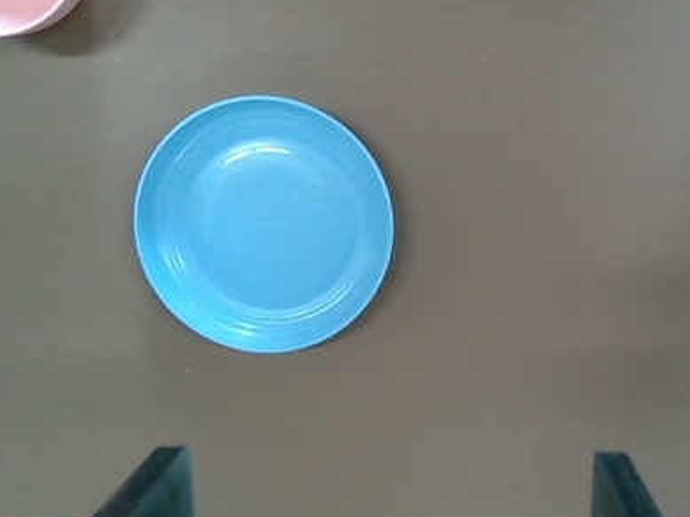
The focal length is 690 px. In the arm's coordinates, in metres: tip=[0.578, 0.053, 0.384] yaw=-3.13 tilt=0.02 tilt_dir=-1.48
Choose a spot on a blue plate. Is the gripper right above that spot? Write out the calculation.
Blue plate: pixel (265, 207)
Going straight down, the gripper lands at: (426, 251)
Gap right in the picture ≈ -0.127 m
Gap up in the picture ≈ 0.036 m
Picture right, in the arm's axes = (cos(yaw), sin(yaw)) = (cos(-3.13), sin(-3.13)) = (-1.000, -0.012)
Picture up, in the arm's axes = (-sin(yaw), cos(yaw)) = (0.012, -1.000)
Move = gap right × picture right + gap up × picture up = -0.127 × (-1.000, -0.012) + 0.036 × (0.012, -1.000) = (0.127, -0.034) m
Goal = tip + move = (0.578, 0.053) + (0.127, -0.034) = (0.705, 0.019) m
Length of the move = √(0.127² + (-0.034)²) = 0.131 m
Lined up (within 0.02 m)? 0.131 ≥ 0.02, so no
